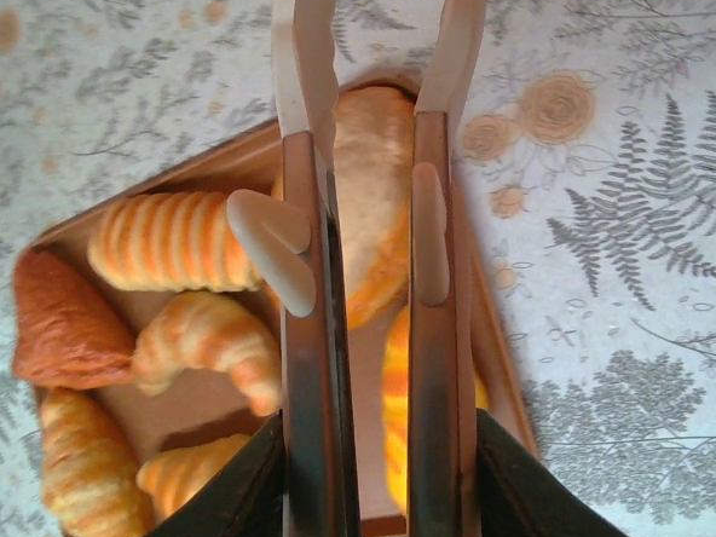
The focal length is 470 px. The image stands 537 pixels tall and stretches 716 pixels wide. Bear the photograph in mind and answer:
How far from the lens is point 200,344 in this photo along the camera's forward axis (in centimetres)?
29.3

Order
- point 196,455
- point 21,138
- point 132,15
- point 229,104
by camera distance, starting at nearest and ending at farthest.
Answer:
point 196,455 → point 229,104 → point 132,15 → point 21,138

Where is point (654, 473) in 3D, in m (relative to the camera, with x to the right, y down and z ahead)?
(0.155, 0.107, 0.238)

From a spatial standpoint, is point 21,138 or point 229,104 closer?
point 229,104

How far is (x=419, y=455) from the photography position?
7.6 cm

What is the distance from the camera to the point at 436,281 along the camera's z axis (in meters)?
0.081

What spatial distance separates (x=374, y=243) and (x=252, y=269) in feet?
0.295

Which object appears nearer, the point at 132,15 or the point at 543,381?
the point at 543,381

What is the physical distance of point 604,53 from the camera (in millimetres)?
250

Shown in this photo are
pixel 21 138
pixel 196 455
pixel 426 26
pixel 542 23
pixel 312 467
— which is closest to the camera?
pixel 312 467

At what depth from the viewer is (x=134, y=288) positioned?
1.099 ft

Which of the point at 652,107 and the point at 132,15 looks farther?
the point at 132,15

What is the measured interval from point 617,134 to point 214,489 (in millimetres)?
263

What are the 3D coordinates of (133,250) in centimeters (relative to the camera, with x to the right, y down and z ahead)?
(-14.7, -1.1, 31.2)

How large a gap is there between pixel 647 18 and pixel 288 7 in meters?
0.232

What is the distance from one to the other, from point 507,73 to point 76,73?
0.350 m

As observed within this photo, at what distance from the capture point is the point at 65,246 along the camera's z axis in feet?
1.282

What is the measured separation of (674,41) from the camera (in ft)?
0.781

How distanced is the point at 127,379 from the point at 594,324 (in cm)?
31.6

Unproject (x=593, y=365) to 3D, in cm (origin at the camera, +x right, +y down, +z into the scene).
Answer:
(12.7, 5.3, 25.0)

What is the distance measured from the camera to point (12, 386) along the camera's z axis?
0.424 metres

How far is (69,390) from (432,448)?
38.2 centimetres

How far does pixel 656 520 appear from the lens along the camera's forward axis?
0.779 feet
